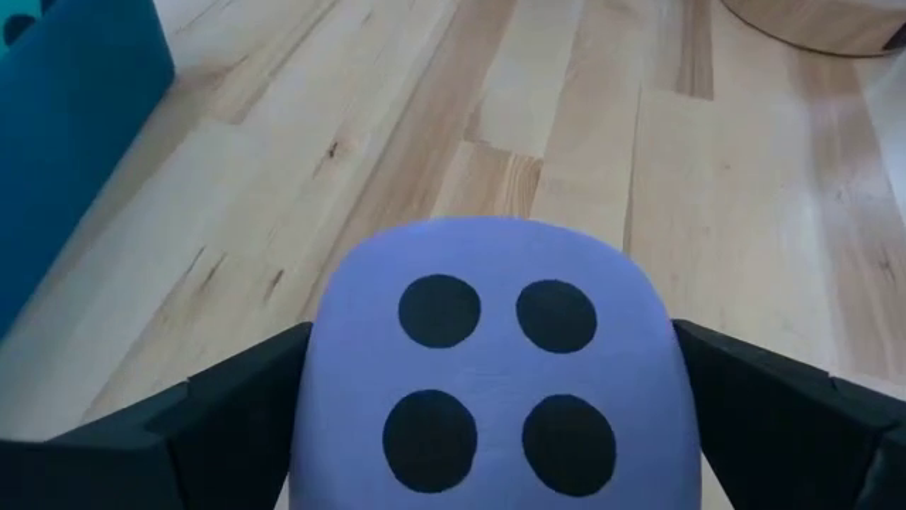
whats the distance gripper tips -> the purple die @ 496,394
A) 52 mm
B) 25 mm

B) 25 mm

